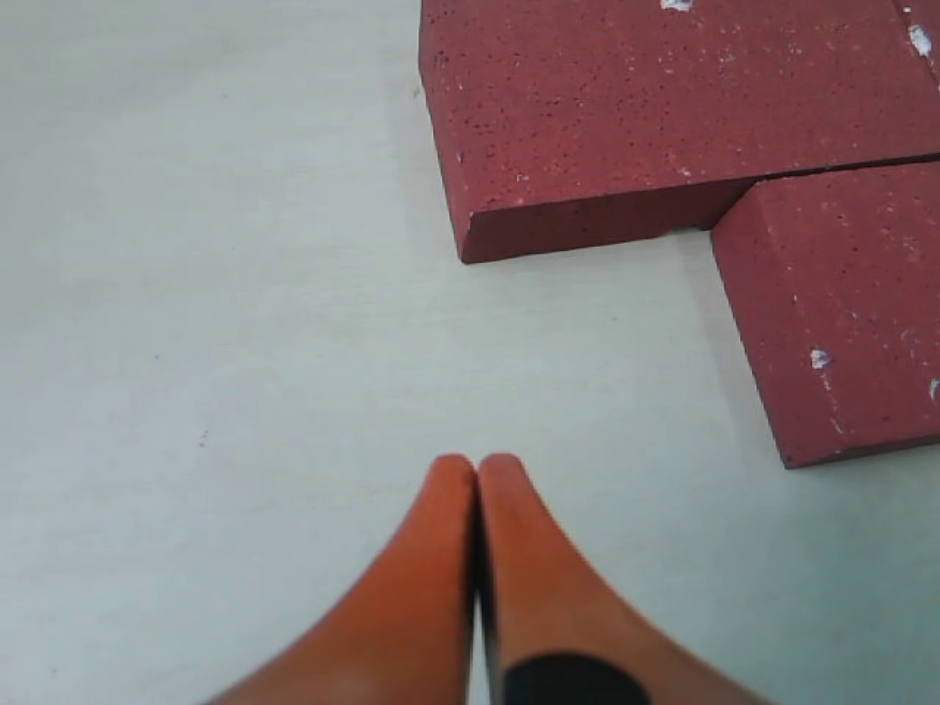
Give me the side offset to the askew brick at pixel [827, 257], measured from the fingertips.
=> Should be 0.149 meters right.
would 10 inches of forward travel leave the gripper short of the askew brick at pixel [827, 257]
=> nope
